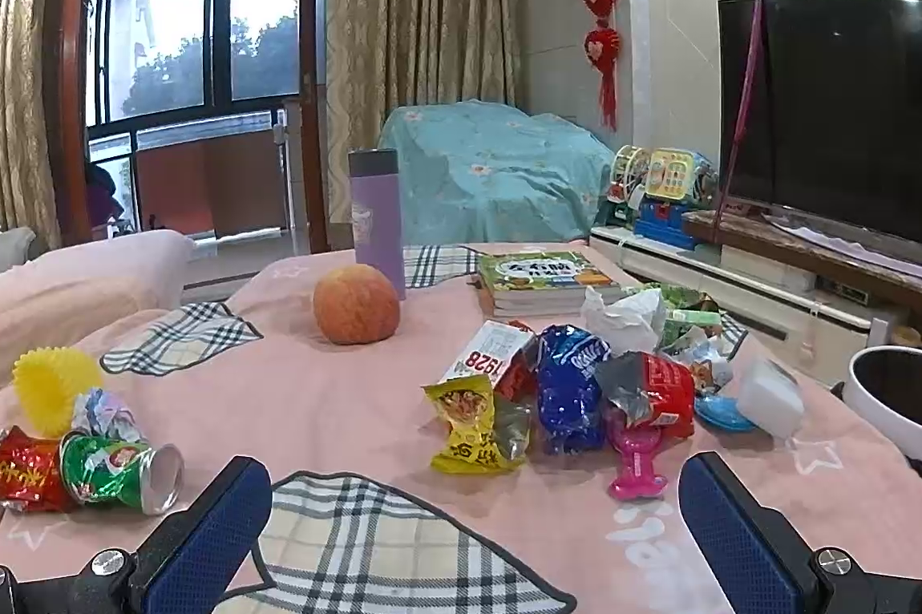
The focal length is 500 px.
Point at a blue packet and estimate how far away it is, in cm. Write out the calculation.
Location: (568, 387)
Opposite edges: (536, 388), (601, 390)
Apparent size = √((601 − 536)² + (390 − 388)²) = 65 px
Actual size ≈ 4.5 cm
Distance from the camera = focal length × actual size / apparent size = 500 × 4.5 / 65 = 34.6 cm
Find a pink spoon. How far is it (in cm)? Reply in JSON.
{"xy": [636, 471], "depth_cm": 29.6}
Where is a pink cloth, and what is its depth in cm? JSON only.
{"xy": [352, 559], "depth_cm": 24.2}
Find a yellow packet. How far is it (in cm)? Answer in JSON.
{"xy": [474, 423], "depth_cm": 30.4}
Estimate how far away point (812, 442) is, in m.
0.309
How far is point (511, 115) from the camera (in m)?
2.239
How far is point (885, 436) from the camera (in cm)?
28.7
